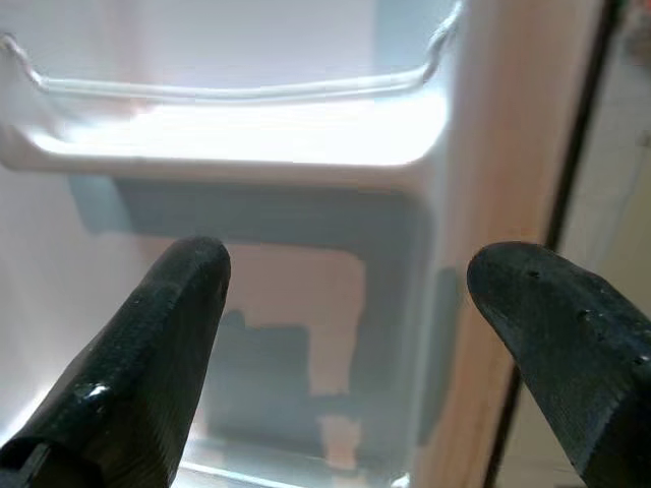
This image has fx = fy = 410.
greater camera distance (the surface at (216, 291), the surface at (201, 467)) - the surface at (201, 467)
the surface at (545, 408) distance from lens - 7.9cm
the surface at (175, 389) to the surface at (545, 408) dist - 6.9cm
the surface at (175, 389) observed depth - 6.8cm
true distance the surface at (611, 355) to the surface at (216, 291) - 7.2cm
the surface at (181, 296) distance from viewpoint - 7.1cm
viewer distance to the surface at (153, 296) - 6.9cm
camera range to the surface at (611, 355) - 6.2cm
